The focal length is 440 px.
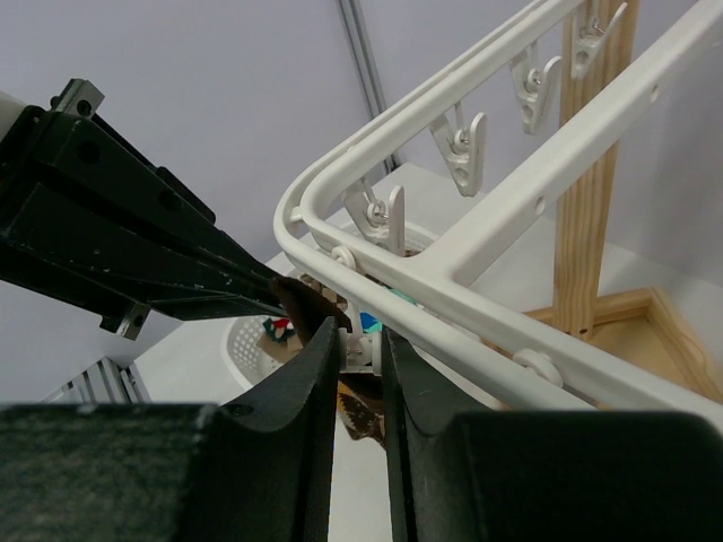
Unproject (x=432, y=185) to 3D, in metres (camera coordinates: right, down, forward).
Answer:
(0.138, -0.186, 0.932)

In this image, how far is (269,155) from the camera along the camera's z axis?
86.2 cm

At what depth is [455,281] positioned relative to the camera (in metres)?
0.131

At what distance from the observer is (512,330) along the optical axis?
0.366ft

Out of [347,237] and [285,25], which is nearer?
[347,237]

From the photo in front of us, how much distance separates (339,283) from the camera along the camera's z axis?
14.2cm

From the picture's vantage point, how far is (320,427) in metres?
0.071

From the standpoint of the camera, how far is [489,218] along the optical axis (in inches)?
5.47

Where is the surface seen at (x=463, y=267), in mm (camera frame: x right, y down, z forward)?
(29, -2, 131)

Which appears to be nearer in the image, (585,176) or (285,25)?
(585,176)

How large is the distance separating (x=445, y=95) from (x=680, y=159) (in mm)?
468

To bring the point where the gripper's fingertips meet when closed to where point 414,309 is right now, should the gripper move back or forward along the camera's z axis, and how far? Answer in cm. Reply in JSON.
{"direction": "back", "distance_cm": 2.6}

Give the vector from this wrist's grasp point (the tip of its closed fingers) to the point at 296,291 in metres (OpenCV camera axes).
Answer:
(-0.029, -0.009, 0.044)

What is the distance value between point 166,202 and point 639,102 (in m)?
0.194

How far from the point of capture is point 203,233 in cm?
19.5

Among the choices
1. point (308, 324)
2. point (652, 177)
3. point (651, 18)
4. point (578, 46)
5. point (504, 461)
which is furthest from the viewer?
point (652, 177)

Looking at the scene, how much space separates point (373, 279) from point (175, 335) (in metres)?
0.783

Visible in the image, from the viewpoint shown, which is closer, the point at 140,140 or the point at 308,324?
the point at 308,324

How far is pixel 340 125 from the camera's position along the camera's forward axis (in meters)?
0.929

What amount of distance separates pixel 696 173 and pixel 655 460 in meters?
0.640

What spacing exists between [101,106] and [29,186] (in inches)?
24.45

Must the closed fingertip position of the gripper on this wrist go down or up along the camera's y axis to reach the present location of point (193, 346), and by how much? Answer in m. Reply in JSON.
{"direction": "down", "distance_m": 0.114}

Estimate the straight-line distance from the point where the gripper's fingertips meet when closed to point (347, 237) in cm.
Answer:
3.1

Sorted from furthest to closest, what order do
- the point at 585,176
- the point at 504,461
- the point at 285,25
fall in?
the point at 285,25, the point at 585,176, the point at 504,461

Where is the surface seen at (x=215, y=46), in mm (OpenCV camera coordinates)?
(-249, -373, 719)

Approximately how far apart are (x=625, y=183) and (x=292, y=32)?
0.606 metres

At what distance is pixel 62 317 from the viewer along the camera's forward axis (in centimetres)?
75.9
